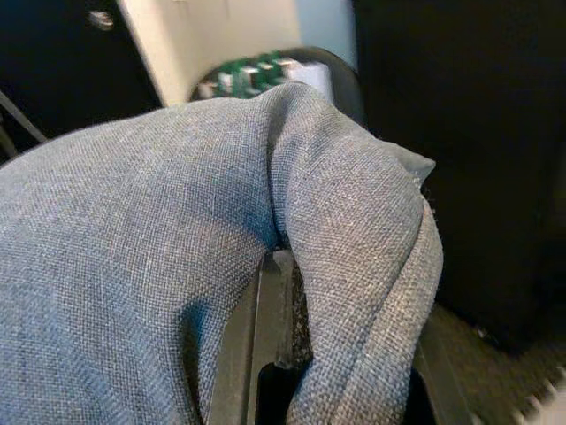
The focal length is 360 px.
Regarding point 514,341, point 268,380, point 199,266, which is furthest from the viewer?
point 514,341

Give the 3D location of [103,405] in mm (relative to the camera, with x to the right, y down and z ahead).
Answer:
(-39, 43, 77)

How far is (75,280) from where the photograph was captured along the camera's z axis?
8.6 centimetres

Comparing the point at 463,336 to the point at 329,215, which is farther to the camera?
the point at 463,336

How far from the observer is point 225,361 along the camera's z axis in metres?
0.066

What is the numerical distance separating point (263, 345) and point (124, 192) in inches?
2.42

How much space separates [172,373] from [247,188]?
52 mm

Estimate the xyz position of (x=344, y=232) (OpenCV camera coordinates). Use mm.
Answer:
(14, 5, 79)

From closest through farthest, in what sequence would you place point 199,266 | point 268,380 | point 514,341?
point 268,380, point 199,266, point 514,341

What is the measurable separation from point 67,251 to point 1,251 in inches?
0.84

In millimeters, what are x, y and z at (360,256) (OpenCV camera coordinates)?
(16, 10, 74)

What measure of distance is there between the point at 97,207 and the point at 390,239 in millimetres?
77

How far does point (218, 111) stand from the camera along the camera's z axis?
0.420 ft

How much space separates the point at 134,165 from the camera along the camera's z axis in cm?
11.0

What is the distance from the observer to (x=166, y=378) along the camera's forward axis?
7.5 cm

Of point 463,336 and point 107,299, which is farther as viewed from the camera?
point 463,336

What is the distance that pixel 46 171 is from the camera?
114 mm

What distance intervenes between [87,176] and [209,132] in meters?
0.039

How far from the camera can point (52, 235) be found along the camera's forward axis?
0.309 feet

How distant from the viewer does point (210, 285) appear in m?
0.085

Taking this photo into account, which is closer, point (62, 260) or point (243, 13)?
point (62, 260)

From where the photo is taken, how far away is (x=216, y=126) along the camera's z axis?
12.0 cm

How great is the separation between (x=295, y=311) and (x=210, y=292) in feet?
0.072
